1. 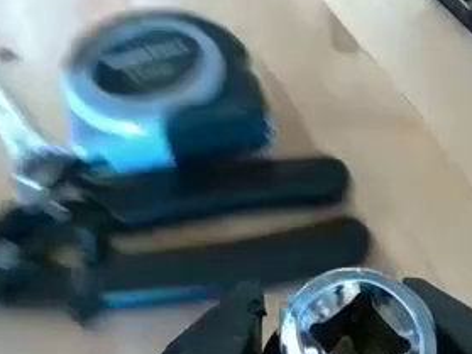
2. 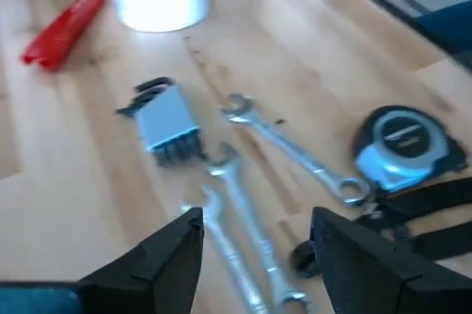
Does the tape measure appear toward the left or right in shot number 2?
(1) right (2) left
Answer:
1
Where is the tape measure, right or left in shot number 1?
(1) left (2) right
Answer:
1
